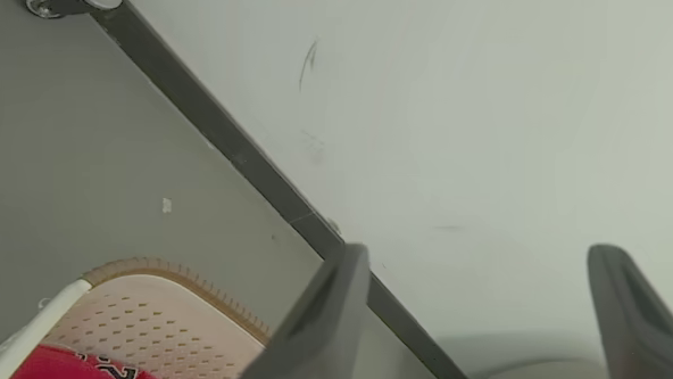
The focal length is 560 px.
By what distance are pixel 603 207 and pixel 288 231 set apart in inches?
15.92

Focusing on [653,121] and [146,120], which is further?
[146,120]

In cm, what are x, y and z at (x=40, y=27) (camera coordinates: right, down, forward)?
(-27.9, -15.7, 62.2)

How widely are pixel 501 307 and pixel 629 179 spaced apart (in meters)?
0.28

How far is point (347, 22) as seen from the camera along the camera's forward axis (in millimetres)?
580

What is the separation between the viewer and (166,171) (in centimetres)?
66.9

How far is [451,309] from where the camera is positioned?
0.80 meters

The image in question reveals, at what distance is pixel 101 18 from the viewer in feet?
2.19

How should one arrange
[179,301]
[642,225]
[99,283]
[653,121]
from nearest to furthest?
[99,283] < [179,301] < [653,121] < [642,225]

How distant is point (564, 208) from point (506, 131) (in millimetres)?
125

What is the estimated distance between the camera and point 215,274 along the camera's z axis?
661 mm

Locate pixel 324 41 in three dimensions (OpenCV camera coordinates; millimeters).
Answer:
(-10, -153, 602)

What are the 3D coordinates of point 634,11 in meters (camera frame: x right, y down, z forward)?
(0.272, -0.166, 0.468)

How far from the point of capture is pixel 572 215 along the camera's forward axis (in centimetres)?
62.7

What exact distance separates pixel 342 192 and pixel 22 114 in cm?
32.7

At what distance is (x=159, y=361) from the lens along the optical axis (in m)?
0.51

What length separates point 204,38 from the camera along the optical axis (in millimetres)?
648

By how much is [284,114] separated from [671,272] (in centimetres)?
50.9

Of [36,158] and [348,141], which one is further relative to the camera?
[348,141]

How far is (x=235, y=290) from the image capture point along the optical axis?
67.3 cm

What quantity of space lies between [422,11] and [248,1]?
0.18m

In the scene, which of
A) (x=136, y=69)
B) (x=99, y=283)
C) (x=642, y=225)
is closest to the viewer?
(x=99, y=283)

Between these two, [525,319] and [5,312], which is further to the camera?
[525,319]
